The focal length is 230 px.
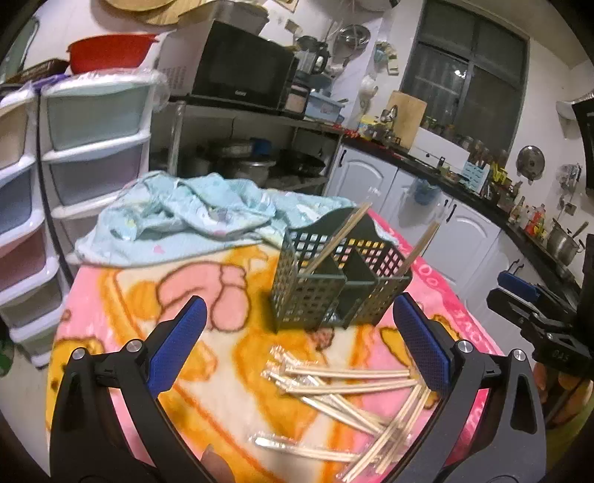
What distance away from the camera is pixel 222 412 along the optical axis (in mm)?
176

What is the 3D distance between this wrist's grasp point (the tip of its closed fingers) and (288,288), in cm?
12.7

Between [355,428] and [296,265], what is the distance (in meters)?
0.211

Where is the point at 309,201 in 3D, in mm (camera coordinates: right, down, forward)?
(39, -103, 674)

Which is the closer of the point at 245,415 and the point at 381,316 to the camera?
the point at 245,415

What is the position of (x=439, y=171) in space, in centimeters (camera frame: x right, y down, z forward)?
(115.4, -53.1, 153.9)

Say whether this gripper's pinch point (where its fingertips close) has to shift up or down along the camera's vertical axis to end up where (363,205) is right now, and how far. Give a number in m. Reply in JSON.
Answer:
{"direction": "up", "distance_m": 0.075}

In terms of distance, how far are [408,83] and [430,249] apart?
1.499 metres

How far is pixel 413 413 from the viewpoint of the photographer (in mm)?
205

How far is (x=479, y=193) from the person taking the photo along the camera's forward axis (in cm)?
141.7

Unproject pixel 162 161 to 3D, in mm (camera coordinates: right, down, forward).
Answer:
(-543, -306, 781)

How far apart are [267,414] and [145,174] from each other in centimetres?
58.6

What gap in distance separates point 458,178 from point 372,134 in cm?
81.4

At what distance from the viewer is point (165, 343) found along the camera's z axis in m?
0.068

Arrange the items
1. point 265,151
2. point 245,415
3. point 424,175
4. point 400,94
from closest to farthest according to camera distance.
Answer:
point 245,415
point 265,151
point 424,175
point 400,94

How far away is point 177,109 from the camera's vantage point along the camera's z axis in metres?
0.481

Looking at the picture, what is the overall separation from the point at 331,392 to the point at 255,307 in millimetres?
159

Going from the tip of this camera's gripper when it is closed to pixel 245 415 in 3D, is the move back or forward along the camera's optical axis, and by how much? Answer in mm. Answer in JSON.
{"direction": "forward", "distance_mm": 51}

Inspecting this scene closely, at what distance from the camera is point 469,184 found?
143.9 centimetres

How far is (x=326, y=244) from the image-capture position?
0.978 ft

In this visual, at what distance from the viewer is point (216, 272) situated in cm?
34.9

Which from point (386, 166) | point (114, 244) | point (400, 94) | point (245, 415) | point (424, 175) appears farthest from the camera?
point (400, 94)

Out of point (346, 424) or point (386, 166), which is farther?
point (386, 166)

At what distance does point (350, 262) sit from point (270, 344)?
0.536 ft

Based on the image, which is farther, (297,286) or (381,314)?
(381,314)

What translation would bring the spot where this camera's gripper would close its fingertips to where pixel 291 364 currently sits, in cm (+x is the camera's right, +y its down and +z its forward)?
(-0.5, 11.3, 10.6)

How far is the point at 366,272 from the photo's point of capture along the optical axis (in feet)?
0.966
